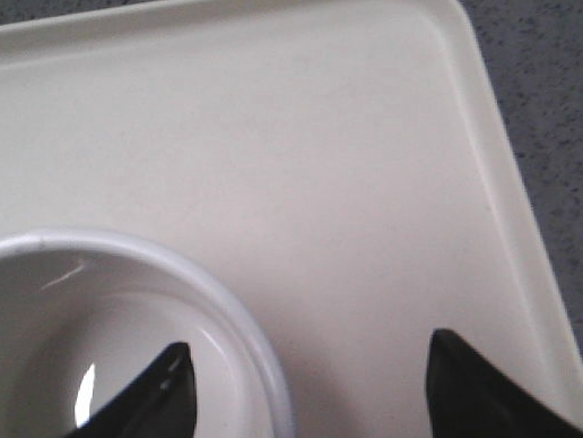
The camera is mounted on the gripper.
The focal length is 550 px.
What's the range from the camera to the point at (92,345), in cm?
19.3
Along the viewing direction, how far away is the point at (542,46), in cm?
24.1
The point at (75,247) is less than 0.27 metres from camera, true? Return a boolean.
True
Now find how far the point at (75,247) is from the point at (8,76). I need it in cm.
10.6
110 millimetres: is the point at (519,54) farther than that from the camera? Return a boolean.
True
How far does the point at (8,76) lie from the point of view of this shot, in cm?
20.9
